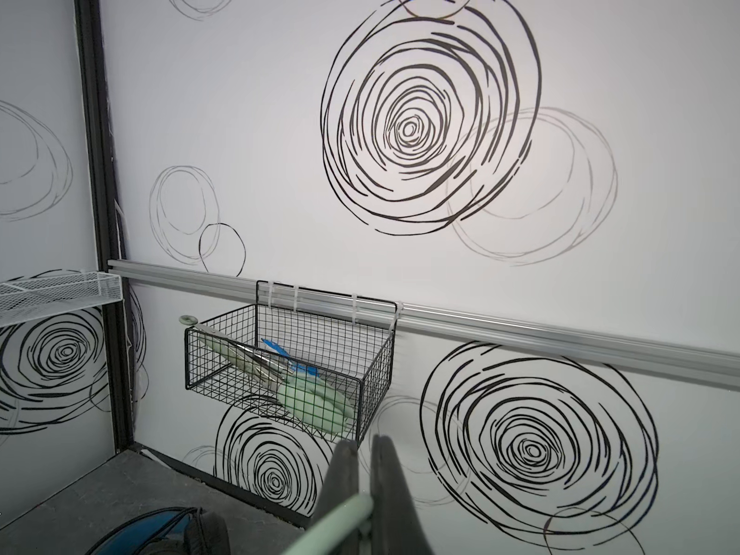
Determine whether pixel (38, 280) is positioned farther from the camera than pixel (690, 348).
Yes

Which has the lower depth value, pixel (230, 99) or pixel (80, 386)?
Pixel (230, 99), I think.

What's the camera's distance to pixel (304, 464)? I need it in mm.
That's 631 mm.

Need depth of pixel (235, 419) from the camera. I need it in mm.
684 mm, roughly.

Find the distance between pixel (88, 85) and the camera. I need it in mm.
About 625 mm from the camera.

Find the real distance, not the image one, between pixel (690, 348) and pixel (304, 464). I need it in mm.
Straight line: 640 mm.

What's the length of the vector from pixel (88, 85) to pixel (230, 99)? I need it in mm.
Around 347 mm.

